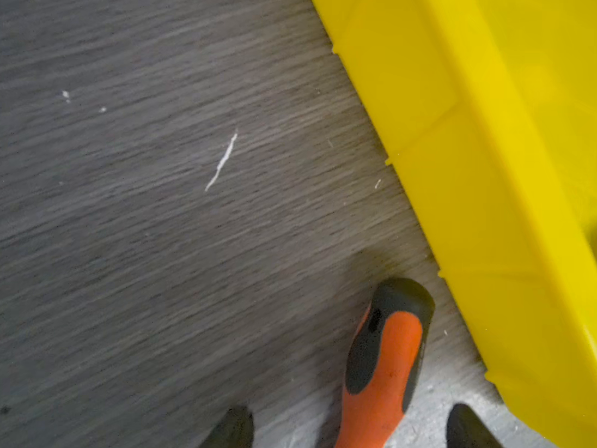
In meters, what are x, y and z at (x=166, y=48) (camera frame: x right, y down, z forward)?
(-0.048, -0.061, 0.142)

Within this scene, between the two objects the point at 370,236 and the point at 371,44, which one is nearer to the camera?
the point at 371,44

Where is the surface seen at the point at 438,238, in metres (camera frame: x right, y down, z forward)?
(0.053, 0.005, 0.132)

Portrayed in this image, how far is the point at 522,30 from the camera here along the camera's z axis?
0.509 ft

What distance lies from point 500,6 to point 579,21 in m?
0.042

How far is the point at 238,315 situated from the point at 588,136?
170 mm

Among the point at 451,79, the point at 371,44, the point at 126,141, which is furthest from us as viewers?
the point at 126,141

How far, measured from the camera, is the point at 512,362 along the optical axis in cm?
11.9

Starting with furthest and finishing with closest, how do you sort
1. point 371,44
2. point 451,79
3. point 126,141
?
point 126,141
point 371,44
point 451,79

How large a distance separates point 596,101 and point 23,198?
23.5 centimetres

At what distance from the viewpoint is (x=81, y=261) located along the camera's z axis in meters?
0.133

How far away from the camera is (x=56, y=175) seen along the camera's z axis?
0.134m

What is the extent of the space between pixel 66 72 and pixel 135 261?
0.218 feet

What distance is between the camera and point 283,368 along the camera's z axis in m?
0.136

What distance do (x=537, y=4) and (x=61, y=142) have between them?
20.4cm

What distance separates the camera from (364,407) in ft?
0.385

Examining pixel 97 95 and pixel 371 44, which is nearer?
pixel 371 44

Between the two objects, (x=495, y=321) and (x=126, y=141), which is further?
(x=126, y=141)

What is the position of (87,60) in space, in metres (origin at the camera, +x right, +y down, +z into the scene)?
(-0.073, -0.054, 0.139)

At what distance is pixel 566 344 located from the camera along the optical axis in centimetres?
8.4

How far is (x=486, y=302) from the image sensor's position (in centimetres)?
11.7

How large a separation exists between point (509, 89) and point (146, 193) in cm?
11.8

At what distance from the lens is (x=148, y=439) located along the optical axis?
130 millimetres
